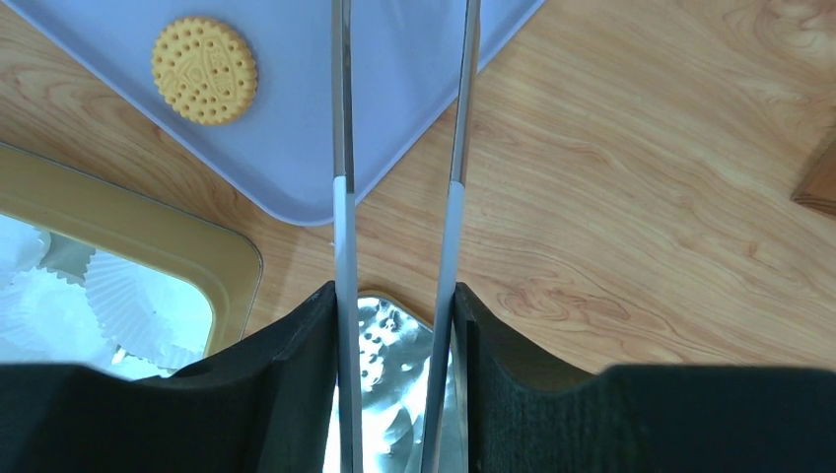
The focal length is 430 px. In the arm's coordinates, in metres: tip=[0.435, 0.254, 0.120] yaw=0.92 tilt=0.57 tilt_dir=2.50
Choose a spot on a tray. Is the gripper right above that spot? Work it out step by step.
Tray: pixel (268, 152)
Spot straight below the gripper: (404, 221)
Error right in the picture ≈ -0.070 m
Error up in the picture ≈ 0.038 m
Picture right, in the arm's axes = (cos(yaw), sin(yaw)) = (cos(0.92), sin(0.92)) = (0.606, 0.796)
Picture up, in the arm's axes = (-sin(yaw), cos(yaw)) = (-0.796, 0.606)
Move = error right × picture right + error up × picture up = -0.070 × (0.606, 0.796) + 0.038 × (-0.796, 0.606) = (-0.073, -0.033) m
New position = tip + move = (0.435, 0.254) + (-0.073, -0.033) = (0.362, 0.221) m
Length of the move = √((-0.073)² + (-0.033)²) = 0.080 m
Lined up (within 0.02 m)? 0.080 ≥ 0.02, so no
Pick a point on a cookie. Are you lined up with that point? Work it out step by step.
Cookie: pixel (201, 58)
Spot straight below the gripper: (404, 221)
Error right in the picture ≈ -0.094 m
Error up in the picture ≈ 0.083 m
Picture right, in the arm's axes = (cos(yaw), sin(yaw)) = (cos(0.92), sin(0.92)) = (0.606, 0.796)
Picture up, in the arm's axes = (-sin(yaw), cos(yaw)) = (-0.796, 0.606)
Move = error right × picture right + error up × picture up = -0.094 × (0.606, 0.796) + 0.083 × (-0.796, 0.606) = (-0.123, -0.025) m
New position = tip + move = (0.435, 0.254) + (-0.123, -0.025) = (0.312, 0.229) m
Length of the move = √((-0.123)² + (-0.025)²) = 0.126 m
Lined up (within 0.02 m)? 0.126 ≥ 0.02, so no
